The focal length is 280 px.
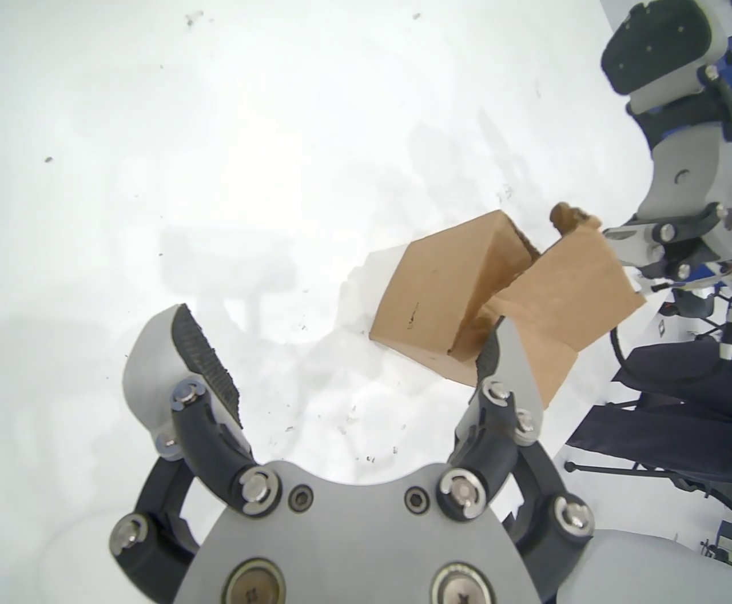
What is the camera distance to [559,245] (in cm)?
11.4

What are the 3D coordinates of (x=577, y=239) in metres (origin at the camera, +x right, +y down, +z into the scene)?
(0.094, -0.029, 0.113)

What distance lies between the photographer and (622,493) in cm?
180.3

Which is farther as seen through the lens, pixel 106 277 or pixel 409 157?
pixel 409 157

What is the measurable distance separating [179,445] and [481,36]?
1.238ft

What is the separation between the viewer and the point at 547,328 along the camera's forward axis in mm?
130

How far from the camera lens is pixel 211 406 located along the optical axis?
72 mm

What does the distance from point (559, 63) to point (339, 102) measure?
0.312 m

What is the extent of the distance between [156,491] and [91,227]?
13.7 cm

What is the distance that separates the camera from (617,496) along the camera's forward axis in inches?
69.41

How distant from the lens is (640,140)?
1.238 ft

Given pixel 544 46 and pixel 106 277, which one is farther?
pixel 544 46

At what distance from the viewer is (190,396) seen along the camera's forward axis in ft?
0.230

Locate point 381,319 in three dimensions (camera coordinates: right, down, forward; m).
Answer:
(0.018, 0.008, 0.190)

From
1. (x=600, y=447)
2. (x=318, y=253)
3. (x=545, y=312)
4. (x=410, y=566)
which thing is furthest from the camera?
(x=600, y=447)

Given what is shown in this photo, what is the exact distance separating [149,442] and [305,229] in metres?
0.150

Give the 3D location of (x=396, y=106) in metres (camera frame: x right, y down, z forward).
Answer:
(0.030, -0.154, 0.203)

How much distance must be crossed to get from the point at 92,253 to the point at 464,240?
0.631ft

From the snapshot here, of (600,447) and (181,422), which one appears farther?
(600,447)

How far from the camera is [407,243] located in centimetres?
20.8

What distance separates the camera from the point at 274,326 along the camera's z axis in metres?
0.168

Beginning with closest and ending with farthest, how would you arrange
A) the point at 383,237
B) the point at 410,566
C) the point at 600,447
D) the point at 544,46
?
the point at 410,566 < the point at 383,237 < the point at 544,46 < the point at 600,447

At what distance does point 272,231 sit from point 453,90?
8.04 inches
